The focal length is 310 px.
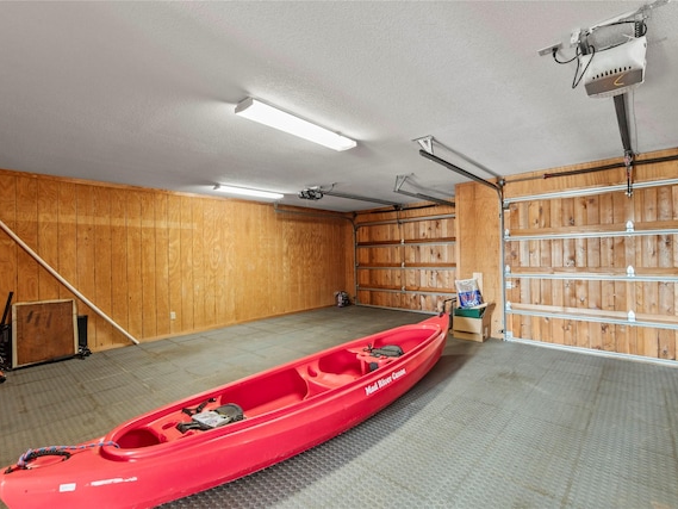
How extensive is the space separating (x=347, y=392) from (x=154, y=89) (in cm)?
255

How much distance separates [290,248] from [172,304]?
3.00m

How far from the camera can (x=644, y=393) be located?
10.4 feet

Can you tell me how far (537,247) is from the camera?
484 centimetres

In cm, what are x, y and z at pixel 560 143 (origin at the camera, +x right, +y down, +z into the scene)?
(247, -124, 358)

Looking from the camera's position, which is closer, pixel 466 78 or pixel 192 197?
pixel 466 78

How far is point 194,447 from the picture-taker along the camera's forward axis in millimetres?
1655

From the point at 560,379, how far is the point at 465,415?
1.55m

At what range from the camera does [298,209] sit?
7.86m

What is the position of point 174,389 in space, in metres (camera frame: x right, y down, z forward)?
(-1.77, 1.45, 3.35)

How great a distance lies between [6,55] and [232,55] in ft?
4.09

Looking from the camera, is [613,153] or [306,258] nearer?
[613,153]

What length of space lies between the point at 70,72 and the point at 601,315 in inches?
239

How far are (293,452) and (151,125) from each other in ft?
9.51

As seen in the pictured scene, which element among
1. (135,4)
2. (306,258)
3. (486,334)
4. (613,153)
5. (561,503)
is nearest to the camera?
(135,4)

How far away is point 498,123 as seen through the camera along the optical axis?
293 cm

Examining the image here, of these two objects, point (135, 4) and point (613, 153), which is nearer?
point (135, 4)

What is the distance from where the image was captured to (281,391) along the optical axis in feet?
9.00

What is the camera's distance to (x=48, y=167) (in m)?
3.97

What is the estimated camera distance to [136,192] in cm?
521

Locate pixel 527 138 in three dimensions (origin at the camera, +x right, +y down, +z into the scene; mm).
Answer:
(1985, -1223, 3374)

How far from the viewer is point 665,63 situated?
206 centimetres

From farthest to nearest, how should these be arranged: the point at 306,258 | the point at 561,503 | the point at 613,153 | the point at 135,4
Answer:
the point at 306,258 → the point at 613,153 → the point at 561,503 → the point at 135,4
